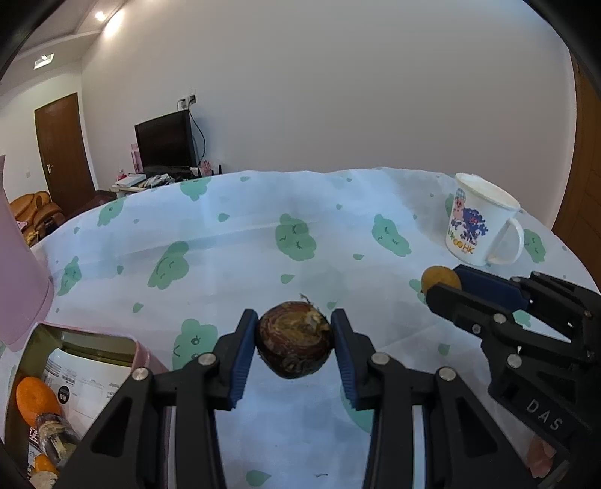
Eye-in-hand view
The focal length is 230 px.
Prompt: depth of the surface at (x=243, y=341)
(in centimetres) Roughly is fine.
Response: 9 centimetres

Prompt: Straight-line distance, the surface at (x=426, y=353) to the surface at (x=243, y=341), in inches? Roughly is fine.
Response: 6 inches

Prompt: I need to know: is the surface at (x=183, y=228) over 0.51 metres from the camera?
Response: no

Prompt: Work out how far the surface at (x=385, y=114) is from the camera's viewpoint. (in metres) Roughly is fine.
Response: 0.91 metres

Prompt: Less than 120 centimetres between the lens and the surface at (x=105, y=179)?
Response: no

